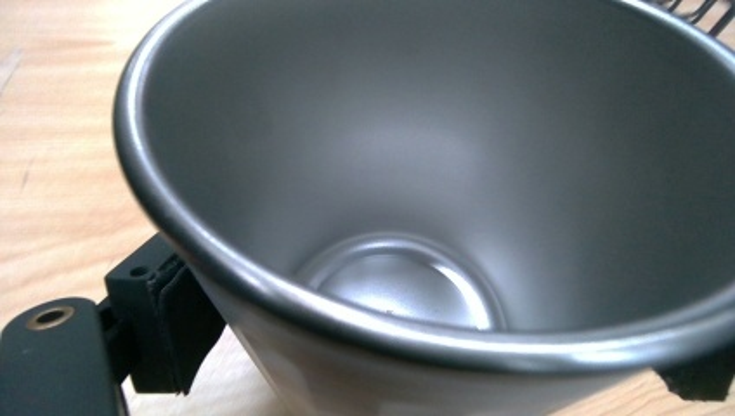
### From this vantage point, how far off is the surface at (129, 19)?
10 in

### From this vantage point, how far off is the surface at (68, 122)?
8 in

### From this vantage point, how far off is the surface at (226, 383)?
5 in

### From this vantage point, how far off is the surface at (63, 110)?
8 in

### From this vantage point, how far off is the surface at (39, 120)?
8 in

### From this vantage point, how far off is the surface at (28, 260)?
6 in

